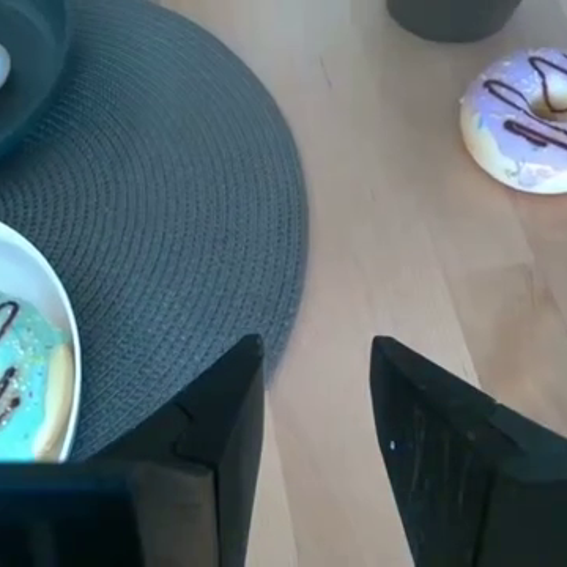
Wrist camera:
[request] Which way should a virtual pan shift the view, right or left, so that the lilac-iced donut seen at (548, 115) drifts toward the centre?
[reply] Right.
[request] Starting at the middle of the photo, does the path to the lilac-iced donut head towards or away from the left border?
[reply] Away from.
